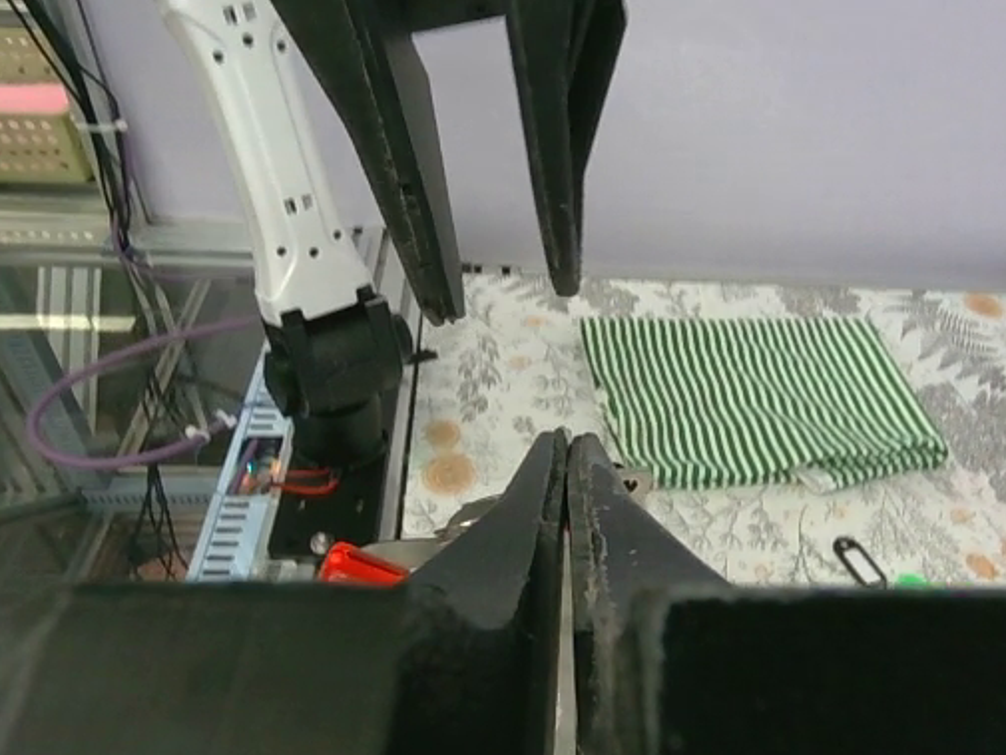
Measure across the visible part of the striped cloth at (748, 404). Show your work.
Physical size ≈ 27.0 cm
Opposite edges: (604, 404), (917, 404)
Size in pixels = 917 − 604 = 313 px
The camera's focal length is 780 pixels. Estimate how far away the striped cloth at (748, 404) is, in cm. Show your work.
Depth = focal length × physical size ÷ size in pixels = 780 × 27.0 ÷ 313 = 67.3 cm
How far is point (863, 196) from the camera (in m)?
0.824
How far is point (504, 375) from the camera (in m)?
0.670
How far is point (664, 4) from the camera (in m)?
0.684
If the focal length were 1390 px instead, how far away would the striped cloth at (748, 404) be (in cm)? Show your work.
Depth = focal length × physical size ÷ size in pixels = 1390 × 27.0 ÷ 313 = 119.9 cm
